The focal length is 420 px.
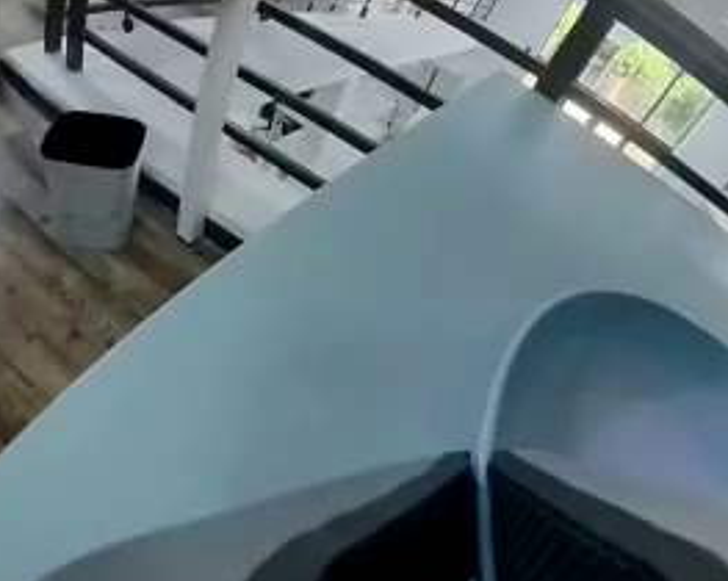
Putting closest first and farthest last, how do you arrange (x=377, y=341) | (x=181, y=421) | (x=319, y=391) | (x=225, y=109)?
(x=181, y=421)
(x=319, y=391)
(x=377, y=341)
(x=225, y=109)

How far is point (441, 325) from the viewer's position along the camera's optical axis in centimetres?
18.0

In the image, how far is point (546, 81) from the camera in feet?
2.294

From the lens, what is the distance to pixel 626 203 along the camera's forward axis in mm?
422

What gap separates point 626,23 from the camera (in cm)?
57.3

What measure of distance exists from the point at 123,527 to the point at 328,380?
7.5 cm

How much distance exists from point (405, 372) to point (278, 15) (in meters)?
1.026

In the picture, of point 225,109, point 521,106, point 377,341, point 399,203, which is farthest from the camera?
point 225,109

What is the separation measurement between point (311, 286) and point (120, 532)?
0.104 metres

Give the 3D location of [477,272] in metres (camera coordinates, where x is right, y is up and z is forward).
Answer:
(0.060, 0.009, 0.215)

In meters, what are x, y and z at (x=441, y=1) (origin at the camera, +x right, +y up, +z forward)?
(0.132, 0.586, 0.724)

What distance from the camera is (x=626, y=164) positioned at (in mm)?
580

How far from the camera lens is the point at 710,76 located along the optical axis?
543 millimetres

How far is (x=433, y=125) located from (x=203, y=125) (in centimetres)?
78.5

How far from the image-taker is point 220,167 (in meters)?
1.369

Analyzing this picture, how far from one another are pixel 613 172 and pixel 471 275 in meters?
0.421

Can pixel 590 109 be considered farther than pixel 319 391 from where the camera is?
Yes

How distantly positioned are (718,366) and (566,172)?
0.284 meters

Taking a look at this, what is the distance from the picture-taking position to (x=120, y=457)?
10.7cm

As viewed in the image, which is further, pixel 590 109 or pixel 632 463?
pixel 590 109

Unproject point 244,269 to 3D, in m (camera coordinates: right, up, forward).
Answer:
(-0.046, 0.008, 0.163)

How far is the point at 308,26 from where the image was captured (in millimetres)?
883

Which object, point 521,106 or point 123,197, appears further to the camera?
point 123,197
